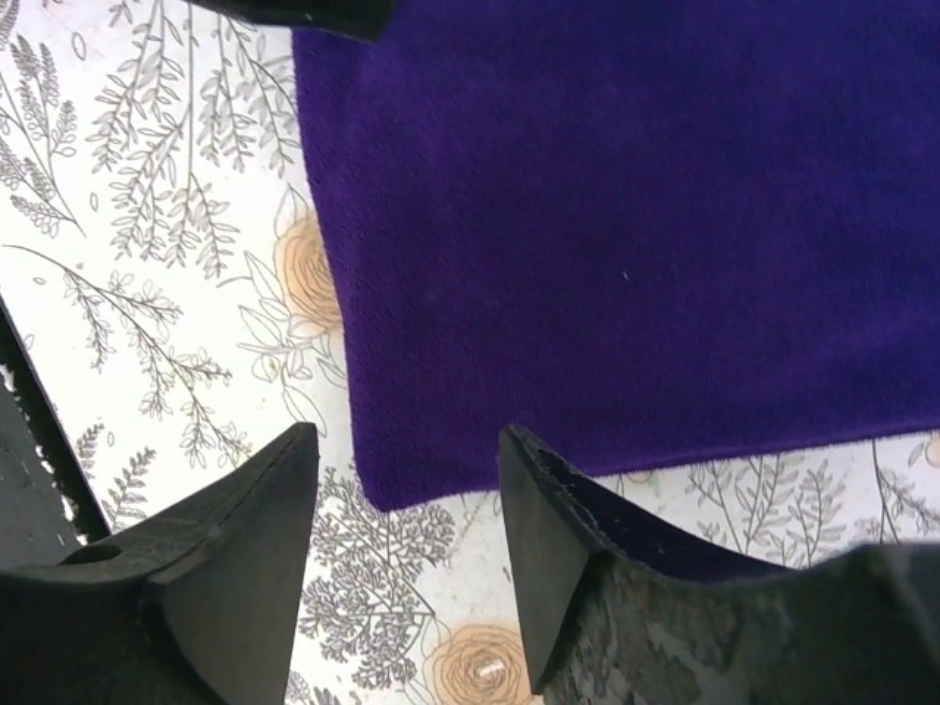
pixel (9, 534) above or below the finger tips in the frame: Below.
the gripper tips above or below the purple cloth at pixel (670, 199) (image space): Below.
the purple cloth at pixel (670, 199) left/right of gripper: Right.
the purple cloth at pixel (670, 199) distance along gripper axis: 6.6 centimetres.
